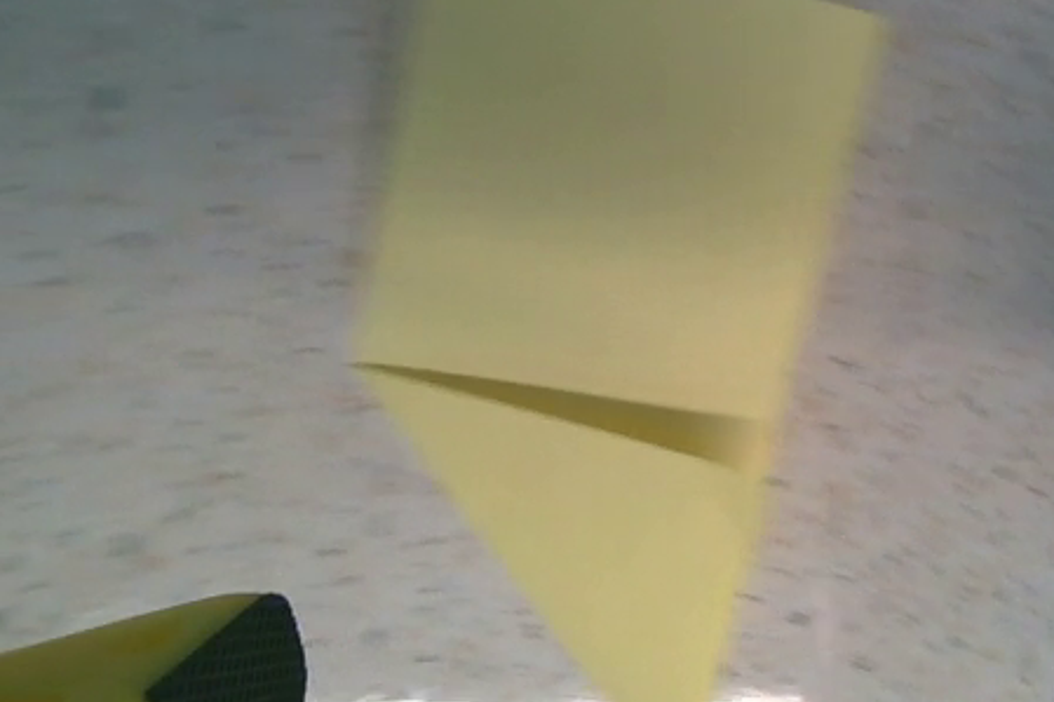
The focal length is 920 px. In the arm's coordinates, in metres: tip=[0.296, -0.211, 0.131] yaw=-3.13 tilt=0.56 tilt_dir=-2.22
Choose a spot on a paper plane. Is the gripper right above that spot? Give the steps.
Paper plane: pixel (620, 264)
Going straight down, the gripper lands at: (494, 441)
Error right in the picture ≈ 0.028 m
Error up in the picture ≈ 0.040 m
Picture right, in the arm's axes = (cos(yaw), sin(yaw)) = (cos(-3.13), sin(-3.13)) = (-1.000, -0.012)
Picture up, in the arm's axes = (-sin(yaw), cos(yaw)) = (0.012, -1.000)
Move = error right × picture right + error up × picture up = 0.028 × (-1.000, -0.012) + 0.040 × (0.012, -1.000) = (-0.028, -0.040) m
New position = tip + move = (0.296, -0.211) + (-0.028, -0.040) = (0.268, -0.251) m
Distance to move = √((-0.028)² + (-0.040)²) = 0.049 m
Lined up (within 0.02 m)? 0.049 ≥ 0.02, so no
